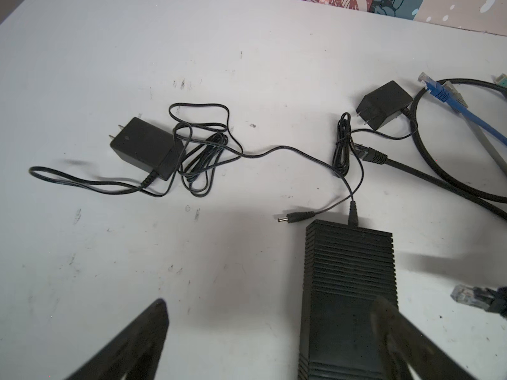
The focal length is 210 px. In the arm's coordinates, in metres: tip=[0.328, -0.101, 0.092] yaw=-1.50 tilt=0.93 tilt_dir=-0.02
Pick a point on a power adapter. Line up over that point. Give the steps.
Power adapter: pixel (349, 267)
Where the gripper would land: (253, 304)
Offset right in the image: about 0.070 m
Offset up in the image: about 0.023 m
Image right, in the arm's axes = (cos(yaw), sin(yaw)) = (cos(-1.50), sin(-1.50)) = (0.071, -0.997)
Image up, in the arm's axes = (-sin(yaw), cos(yaw)) = (0.997, 0.071)
Move = offset right * image right + offset up * image up = 0.070 * (0.071, -0.997) + 0.023 * (0.997, 0.071) = (0.028, -0.068) m
New position = tip + move = (0.328, -0.101) + (0.028, -0.068) = (0.356, -0.169) m
Distance to move = sqrt(0.028^2 + (-0.068)^2) = 0.074 m
Lined up to begin with (within 0.02 m)? 0.074 >= 0.02, so no
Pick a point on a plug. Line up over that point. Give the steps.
Plug: pixel (144, 144)
Where the gripper would land: (253, 304)
Offset right in the image: about -0.101 m
Offset up in the image: about 0.118 m
Image right, in the arm's axes = (cos(yaw), sin(yaw)) = (cos(-1.50), sin(-1.50)) = (0.071, -0.997)
Image up, in the arm's axes = (-sin(yaw), cos(yaw)) = (0.997, 0.071)
Move = offset right * image right + offset up * image up = -0.101 * (0.071, -0.997) + 0.118 * (0.997, 0.071) = (0.110, 0.109) m
New position = tip + move = (0.328, -0.101) + (0.110, 0.109) = (0.438, 0.008) m
Distance to move = sqrt(0.110^2 + 0.109^2) = 0.155 m
Lined up to begin with (within 0.02 m)? 0.155 >= 0.02, so no
